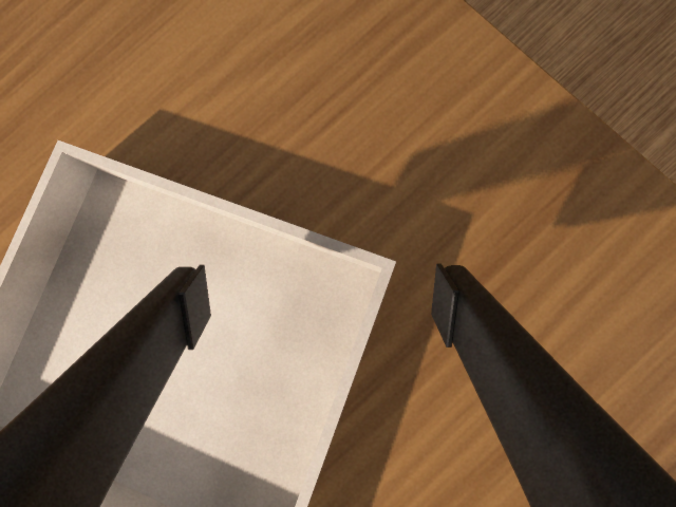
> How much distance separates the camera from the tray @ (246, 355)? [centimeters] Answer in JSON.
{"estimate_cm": 15.3}
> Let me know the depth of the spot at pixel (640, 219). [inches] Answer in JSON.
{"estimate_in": 5.9}
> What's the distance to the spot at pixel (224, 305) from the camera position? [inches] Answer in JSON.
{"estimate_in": 6.1}
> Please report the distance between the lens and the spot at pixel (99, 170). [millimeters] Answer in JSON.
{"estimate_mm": 168}
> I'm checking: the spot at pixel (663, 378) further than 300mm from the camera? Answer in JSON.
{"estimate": false}
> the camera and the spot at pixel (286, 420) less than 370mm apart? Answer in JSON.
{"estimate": true}
